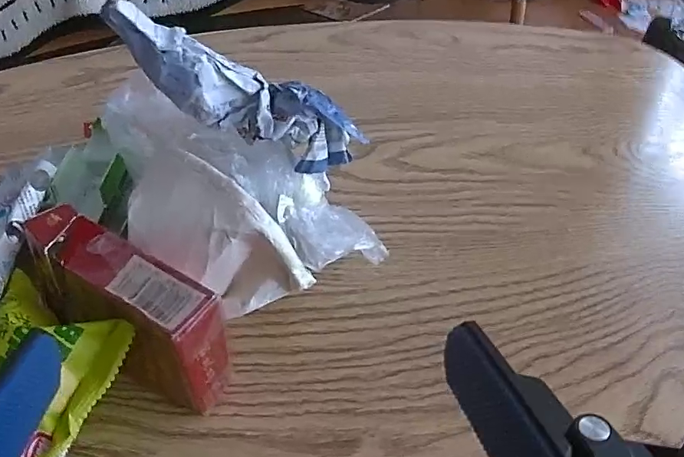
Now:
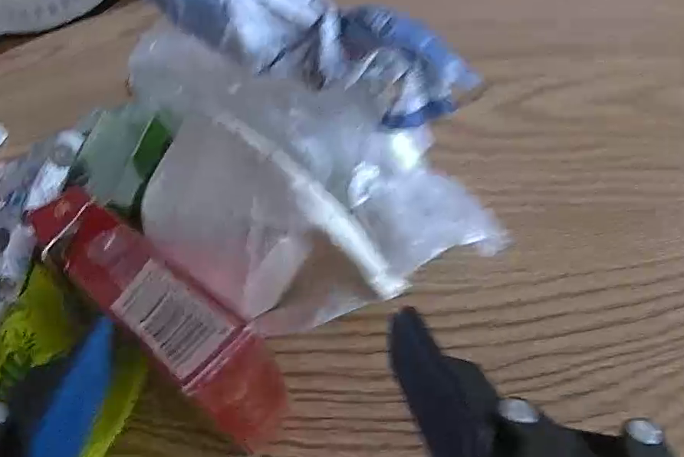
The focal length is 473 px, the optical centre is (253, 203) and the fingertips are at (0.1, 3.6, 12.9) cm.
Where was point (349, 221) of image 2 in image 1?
[280, 230]
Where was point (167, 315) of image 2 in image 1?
[153, 292]
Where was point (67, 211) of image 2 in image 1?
[59, 221]
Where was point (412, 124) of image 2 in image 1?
[318, 169]
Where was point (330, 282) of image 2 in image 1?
[260, 279]
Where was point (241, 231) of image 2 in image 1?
[204, 233]
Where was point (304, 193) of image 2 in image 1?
[250, 208]
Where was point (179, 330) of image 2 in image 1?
[163, 301]
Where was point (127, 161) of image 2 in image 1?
[90, 190]
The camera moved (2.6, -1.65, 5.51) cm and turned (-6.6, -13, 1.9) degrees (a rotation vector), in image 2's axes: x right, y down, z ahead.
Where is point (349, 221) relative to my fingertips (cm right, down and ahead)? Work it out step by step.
In image 1: (280, 230)
Lens distortion: small
Corrected for the turn = (280, 230) rotated by (6.6, 13, -1.9) degrees = (391, 172)
Disparity in y = 172 - 221 = -49 px
Pixels from centre = 172 - 203 = -31 px
Depth = (focal length × move down - pixels from centre × move ahead) / disparity = (473 × (-1.65) - (-31) × 5.51) / (-49) = (-780.45 - (-170.81)) / (-49) = -609.64 / (-49) = 12.4 cm
Right of the camera = (x - centre x) × depth / focal length = (349 - 253) × 12.4 / 473 = 2.5 cm
Down from the camera = (y - centre y) × depth / focal length = (221 - 203) × 12.4 / 473 = 0.5 cm
Offset = (right, down, depth) - fingertips = (2.5, 0.5, 12.4) - (0.1, 3.6, 12.9) = (2.4, -3.1, -0.5) cm
Would closing now pinch that exact spot? no
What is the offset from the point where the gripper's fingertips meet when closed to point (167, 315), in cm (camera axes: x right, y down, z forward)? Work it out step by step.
In image 1: (153, 292)
Lens distortion: small
Corrected for the turn = (153, 292) rotated by (6.6, 13, -1.9) degrees = (265, 236)
Disparity in x = 265 - 167 = 98 px
Pixels from centre = 265 - 253 = 12 px
Depth = (focal length × move right - pixels from centre × move ahead) / disparity = (473 × 2.6 - 12 × 5.51) / 98 = (1229.8 - 66.12) / 98 = 1163.68 / 98 = 11.9 cm
Right of the camera = (x - centre x) × depth / focal length = (167 - 253) × 11.9 / 473 = -2.2 cm
Down from the camera = (y - centre y) × depth / focal length = (315 - 203) × 11.9 / 473 = 2.8 cm
Offset = (right, down, depth) - fingertips = (-2.2, 2.8, 11.9) - (0.1, 3.6, 12.9) = (-2.3, -0.8, -1.0) cm
Would closing now pinch that exact spot? maybe
